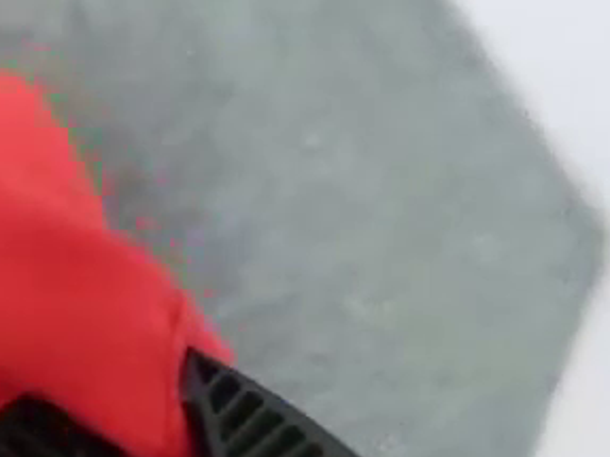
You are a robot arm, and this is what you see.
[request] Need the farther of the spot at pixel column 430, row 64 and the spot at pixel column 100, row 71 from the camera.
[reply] The spot at pixel column 430, row 64.
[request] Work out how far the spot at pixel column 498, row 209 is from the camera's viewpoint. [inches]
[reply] 22.5 in.
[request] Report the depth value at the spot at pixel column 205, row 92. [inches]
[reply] 16.0 in.
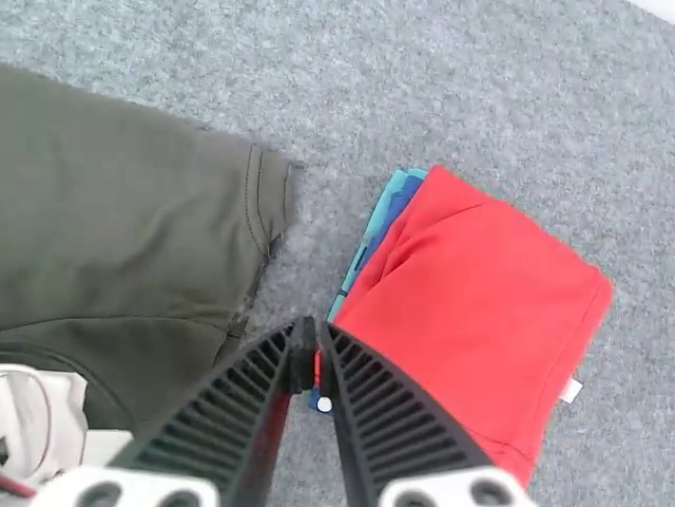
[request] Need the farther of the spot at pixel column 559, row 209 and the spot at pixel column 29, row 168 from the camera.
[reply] The spot at pixel column 559, row 209.
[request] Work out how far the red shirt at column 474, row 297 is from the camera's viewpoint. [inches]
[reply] 11.7 in.
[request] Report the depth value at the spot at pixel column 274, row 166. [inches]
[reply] 13.1 in.
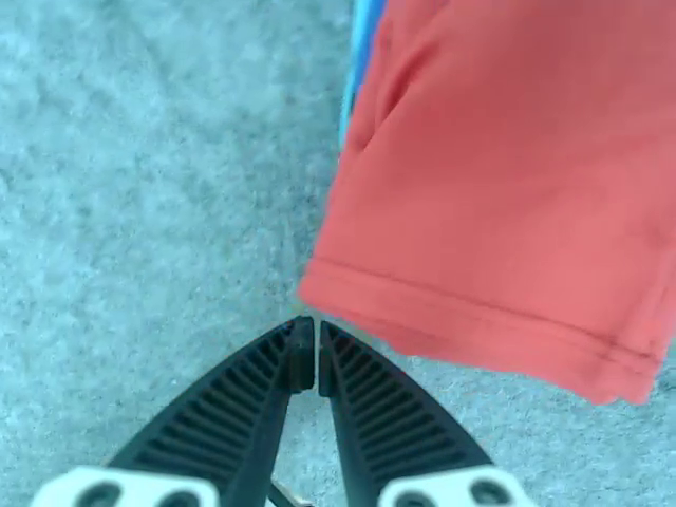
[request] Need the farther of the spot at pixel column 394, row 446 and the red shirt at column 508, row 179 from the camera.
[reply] The red shirt at column 508, row 179.
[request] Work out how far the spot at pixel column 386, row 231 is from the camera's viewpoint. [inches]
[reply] 7.4 in.
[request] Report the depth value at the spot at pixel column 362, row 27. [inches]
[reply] 8.0 in.
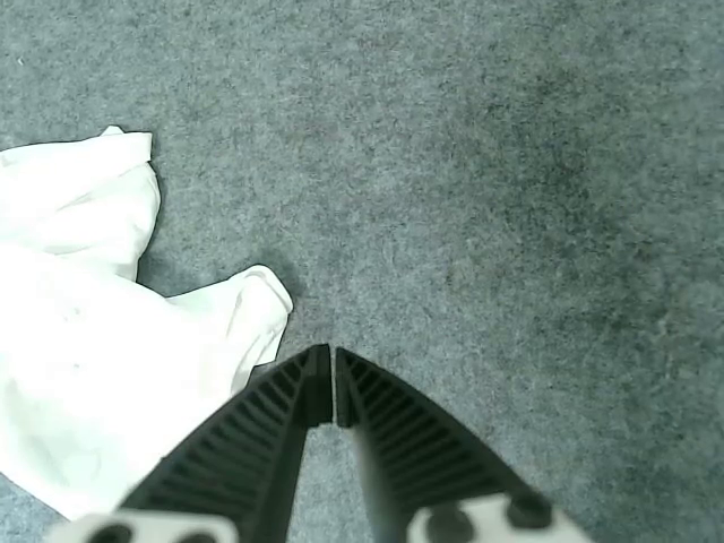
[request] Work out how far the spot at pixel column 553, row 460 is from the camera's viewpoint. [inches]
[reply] 10.7 in.
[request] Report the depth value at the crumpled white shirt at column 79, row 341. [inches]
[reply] 12.0 in.
